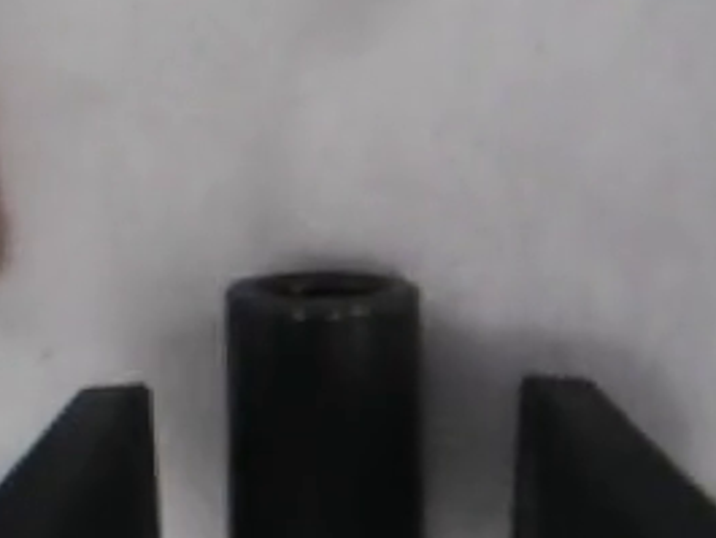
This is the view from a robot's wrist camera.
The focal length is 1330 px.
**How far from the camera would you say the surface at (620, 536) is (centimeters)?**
9

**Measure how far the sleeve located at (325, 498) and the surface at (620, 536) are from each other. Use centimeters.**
3

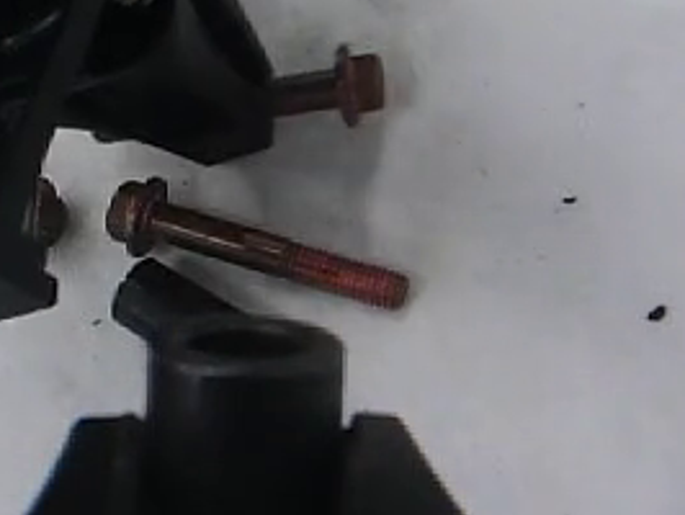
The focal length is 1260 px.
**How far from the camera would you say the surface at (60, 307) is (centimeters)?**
32

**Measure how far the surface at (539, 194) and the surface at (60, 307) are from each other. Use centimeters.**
12

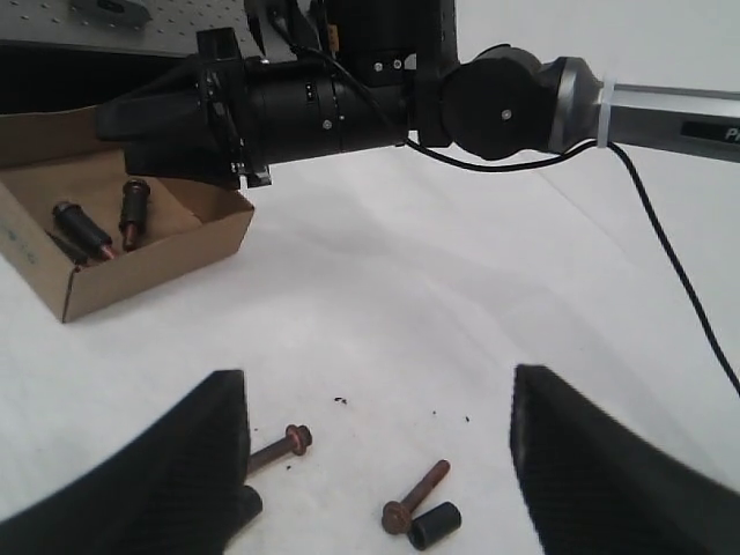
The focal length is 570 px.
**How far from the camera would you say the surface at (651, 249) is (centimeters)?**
80

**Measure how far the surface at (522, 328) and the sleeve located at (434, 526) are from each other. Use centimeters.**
27

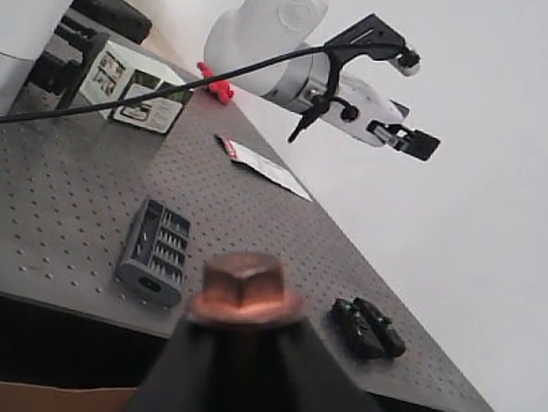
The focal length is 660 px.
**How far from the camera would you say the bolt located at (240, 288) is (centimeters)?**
10

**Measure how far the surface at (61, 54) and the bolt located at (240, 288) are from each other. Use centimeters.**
86

